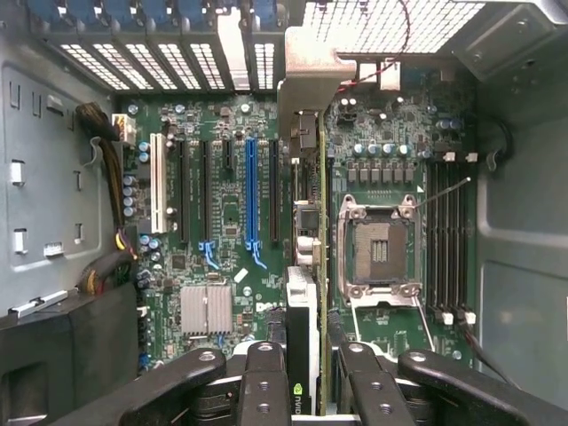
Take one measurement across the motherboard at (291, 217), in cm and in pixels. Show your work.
Real size ≈ 31.7 cm
Opposite edges: (127, 221), (474, 214)
Size in pixels = √((474 - 127)² + (221 - 214)²) = 347 px
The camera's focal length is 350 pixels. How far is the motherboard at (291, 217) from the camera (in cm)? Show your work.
Distance from the camera = focal length · real size / size in pixels = 350 · 31.7 / 347 = 32.0 cm
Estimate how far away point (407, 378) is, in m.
0.096
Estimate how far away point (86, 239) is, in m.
0.266
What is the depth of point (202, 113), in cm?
31.3
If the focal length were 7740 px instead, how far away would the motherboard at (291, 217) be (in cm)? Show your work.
Distance from the camera = focal length · real size / size in pixels = 7740 · 31.7 / 347 = 707.1 cm
